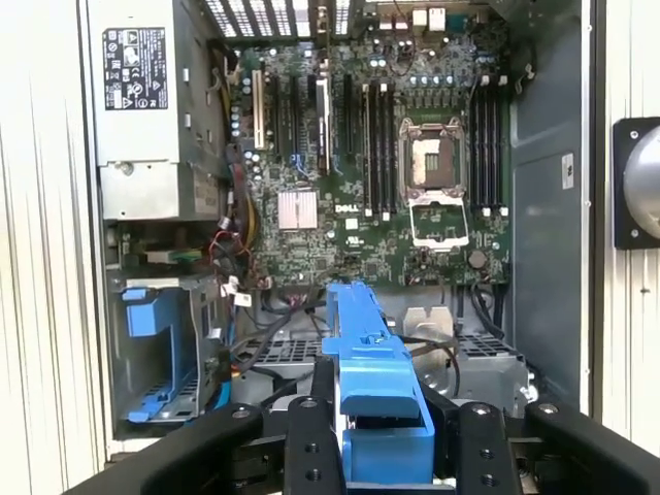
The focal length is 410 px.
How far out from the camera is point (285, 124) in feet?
1.560

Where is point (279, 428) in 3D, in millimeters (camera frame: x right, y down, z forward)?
(-13, 46, 106)

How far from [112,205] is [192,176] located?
7.0 centimetres

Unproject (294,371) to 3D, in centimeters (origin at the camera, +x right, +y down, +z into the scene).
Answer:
(-3.5, 12.0, 41.2)

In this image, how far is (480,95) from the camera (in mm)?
474

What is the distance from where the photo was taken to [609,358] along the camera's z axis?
0.520m

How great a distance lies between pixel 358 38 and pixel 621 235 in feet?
1.337

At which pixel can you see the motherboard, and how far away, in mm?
(413, 155), 477 mm

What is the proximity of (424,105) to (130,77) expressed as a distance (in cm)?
31.0

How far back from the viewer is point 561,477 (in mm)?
100

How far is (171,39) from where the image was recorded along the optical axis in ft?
1.064

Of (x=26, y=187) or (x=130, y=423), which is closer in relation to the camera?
(x=130, y=423)

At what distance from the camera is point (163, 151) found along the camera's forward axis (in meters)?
0.329

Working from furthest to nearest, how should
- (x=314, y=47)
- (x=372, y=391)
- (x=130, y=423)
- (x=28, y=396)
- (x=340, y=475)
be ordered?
1. (x=28, y=396)
2. (x=314, y=47)
3. (x=130, y=423)
4. (x=372, y=391)
5. (x=340, y=475)

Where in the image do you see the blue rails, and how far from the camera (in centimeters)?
[372,370], 11.1 centimeters

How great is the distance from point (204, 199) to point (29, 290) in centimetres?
30.0

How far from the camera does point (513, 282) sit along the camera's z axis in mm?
487

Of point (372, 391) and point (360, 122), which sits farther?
point (360, 122)

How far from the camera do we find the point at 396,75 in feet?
1.547
